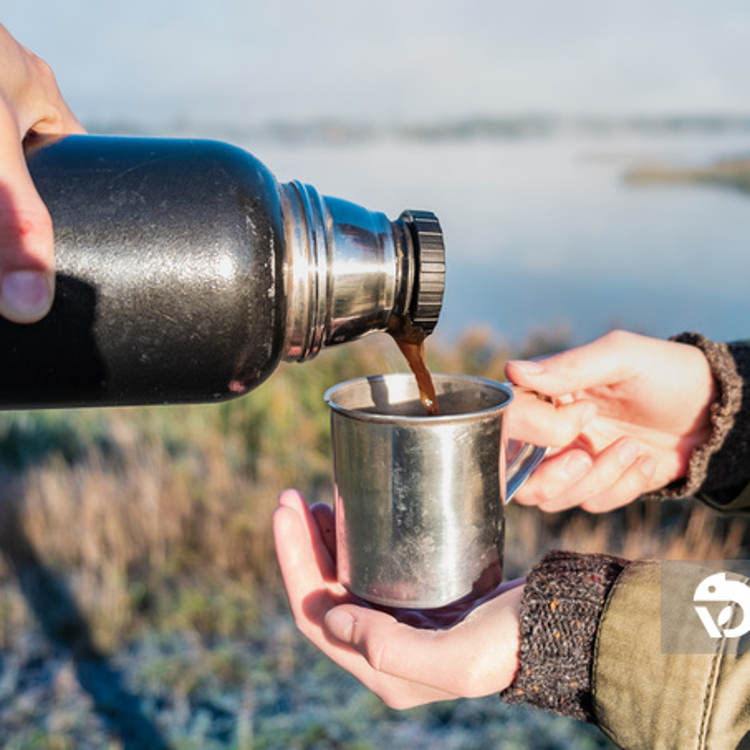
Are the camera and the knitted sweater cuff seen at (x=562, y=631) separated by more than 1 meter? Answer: nope
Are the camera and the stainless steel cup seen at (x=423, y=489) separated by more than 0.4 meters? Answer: yep
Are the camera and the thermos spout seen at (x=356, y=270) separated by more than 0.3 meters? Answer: yep
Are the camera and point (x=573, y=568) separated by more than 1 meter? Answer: nope
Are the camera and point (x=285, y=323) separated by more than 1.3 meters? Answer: nope
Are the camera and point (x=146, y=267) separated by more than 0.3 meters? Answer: yep
